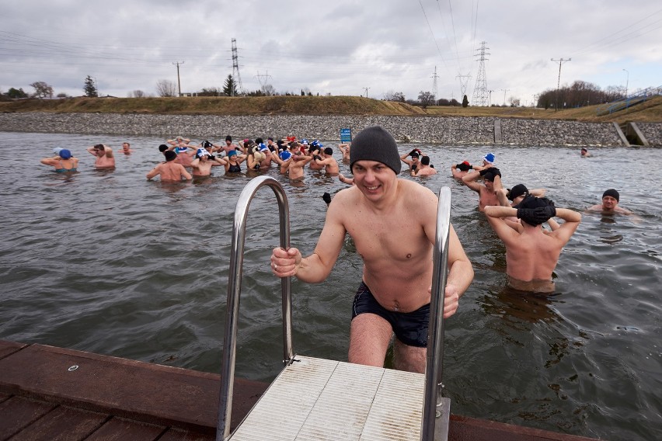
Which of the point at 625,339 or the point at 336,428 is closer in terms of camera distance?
the point at 336,428

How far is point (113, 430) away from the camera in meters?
2.29

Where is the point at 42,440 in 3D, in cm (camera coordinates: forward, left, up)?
(222, 160, -122)

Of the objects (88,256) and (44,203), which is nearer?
(88,256)

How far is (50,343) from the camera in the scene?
4.45 m

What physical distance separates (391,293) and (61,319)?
4.27 m

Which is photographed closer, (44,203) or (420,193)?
(420,193)

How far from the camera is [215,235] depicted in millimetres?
8211

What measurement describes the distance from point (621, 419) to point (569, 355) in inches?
37.9

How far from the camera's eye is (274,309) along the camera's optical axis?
5414 mm

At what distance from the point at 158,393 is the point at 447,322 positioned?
3.57 m

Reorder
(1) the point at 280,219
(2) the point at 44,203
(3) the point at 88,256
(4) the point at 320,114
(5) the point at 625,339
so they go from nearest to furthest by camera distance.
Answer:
1. (1) the point at 280,219
2. (5) the point at 625,339
3. (3) the point at 88,256
4. (2) the point at 44,203
5. (4) the point at 320,114

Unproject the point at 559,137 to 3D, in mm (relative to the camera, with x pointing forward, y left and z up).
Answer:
(32031, -18249, 6684)

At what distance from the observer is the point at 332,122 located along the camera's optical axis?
39469 millimetres

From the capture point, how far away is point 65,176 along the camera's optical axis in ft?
47.1

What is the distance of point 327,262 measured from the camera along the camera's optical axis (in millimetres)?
2828

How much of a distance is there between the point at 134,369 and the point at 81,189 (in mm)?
11714

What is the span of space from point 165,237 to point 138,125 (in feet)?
134

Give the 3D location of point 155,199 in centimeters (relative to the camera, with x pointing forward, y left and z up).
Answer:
(1124, 492, 60)

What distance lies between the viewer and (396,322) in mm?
3213

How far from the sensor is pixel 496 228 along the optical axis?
5.18 meters

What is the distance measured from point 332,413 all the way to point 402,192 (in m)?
1.53

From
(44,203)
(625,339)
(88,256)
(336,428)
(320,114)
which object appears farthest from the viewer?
(320,114)
